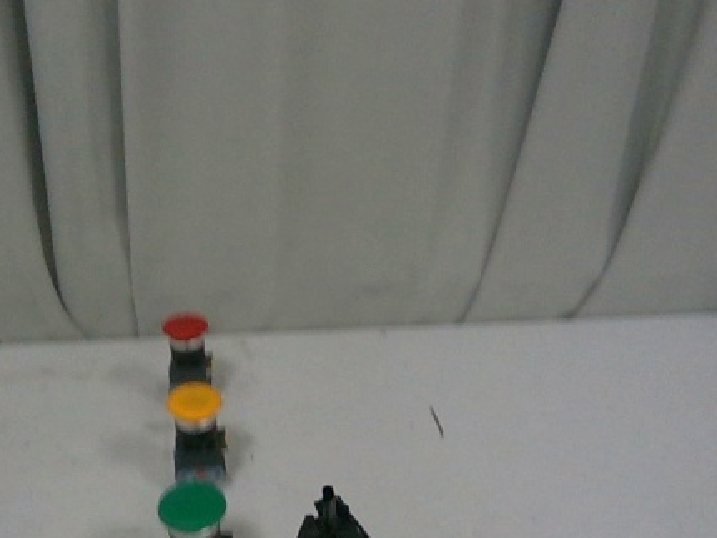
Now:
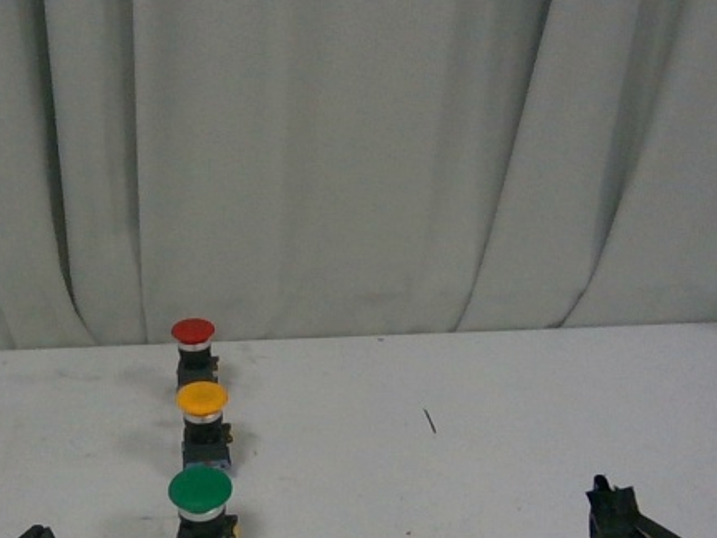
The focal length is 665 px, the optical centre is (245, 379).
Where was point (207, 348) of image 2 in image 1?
[200, 347]
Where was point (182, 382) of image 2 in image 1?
[174, 382]
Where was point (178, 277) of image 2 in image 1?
[170, 268]
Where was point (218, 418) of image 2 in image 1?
[212, 425]
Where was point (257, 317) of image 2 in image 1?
[253, 309]
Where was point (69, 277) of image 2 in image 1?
[54, 269]
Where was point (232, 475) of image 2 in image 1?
[226, 486]
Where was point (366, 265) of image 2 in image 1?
[369, 255]
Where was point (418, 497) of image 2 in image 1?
[425, 506]
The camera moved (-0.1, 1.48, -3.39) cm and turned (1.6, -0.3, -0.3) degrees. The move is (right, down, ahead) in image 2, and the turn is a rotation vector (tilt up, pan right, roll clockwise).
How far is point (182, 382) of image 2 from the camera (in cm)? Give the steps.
Same point in image 1: (174, 382)
Lens distortion: small
Corrected for the turn = (174, 382) rotated by (-1.6, 0.3, 0.3) degrees = (177, 400)
Shift in y = 400 - 382 = 18 px
Pixels from centre = 400 - 379 = 21 px
Depth = (focal length · move down - pixels from centre · move ahead) / shift = (665 · 1.48 - 21 · (-3.39)) / 18 = (984.2 - (-71.19)) / 18 = 1055.39 / 18 = 58.6 cm
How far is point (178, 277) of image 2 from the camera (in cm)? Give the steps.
Same point in image 1: (170, 268)
Lens distortion: small
Corrected for the turn = (170, 268) rotated by (-1.6, 0.3, 0.3) degrees = (174, 287)
Shift in y = 287 - 277 = 10 px
Pixels from centre = 287 - 379 = -92 px
Depth = (focal length · move down - pixels from centre · move ahead) / shift = (665 · 1.48 - (-92) · (-3.39)) / 10 = (984.2 - 311.88) / 10 = 672.32 / 10 = 67.2 cm
